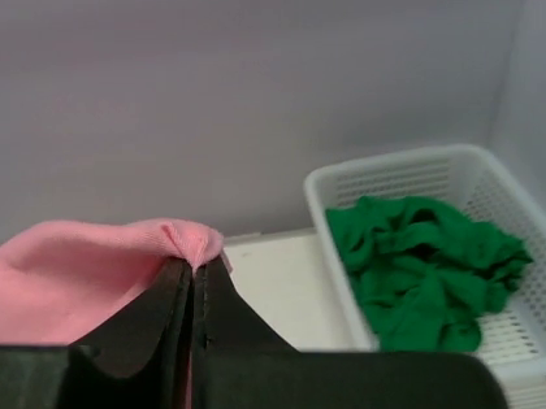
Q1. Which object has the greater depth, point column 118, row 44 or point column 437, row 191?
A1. Seen from the camera, of point column 118, row 44 and point column 437, row 191 the further one is point column 437, row 191.

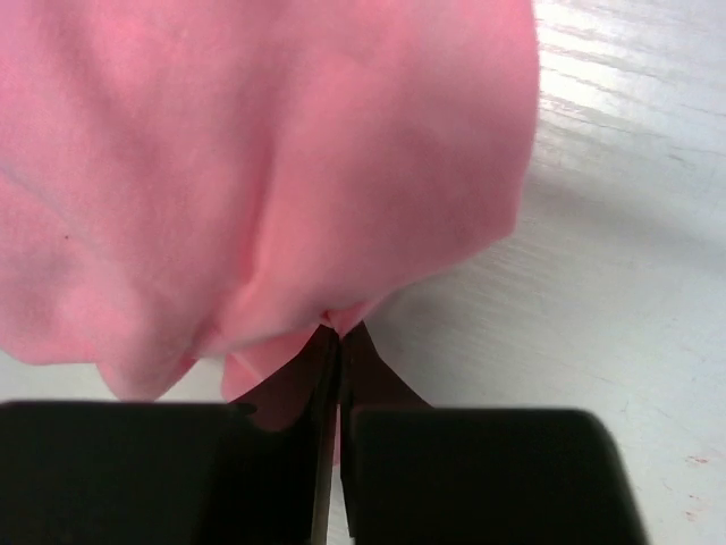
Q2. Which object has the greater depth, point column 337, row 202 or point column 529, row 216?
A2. Seen from the camera, of point column 337, row 202 and point column 529, row 216 the further one is point column 529, row 216.

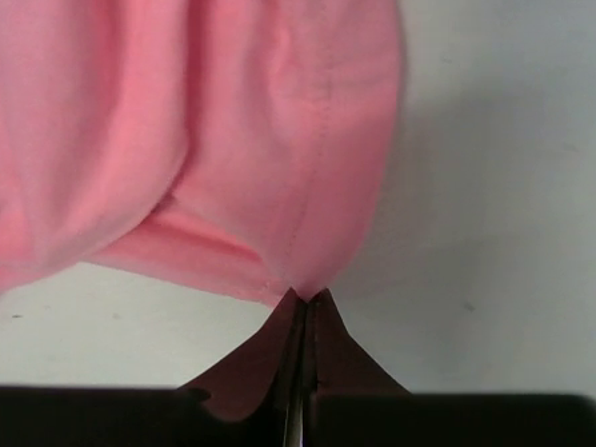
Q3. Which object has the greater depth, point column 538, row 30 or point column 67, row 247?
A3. Seen from the camera, of point column 538, row 30 and point column 67, row 247 the further one is point column 67, row 247.

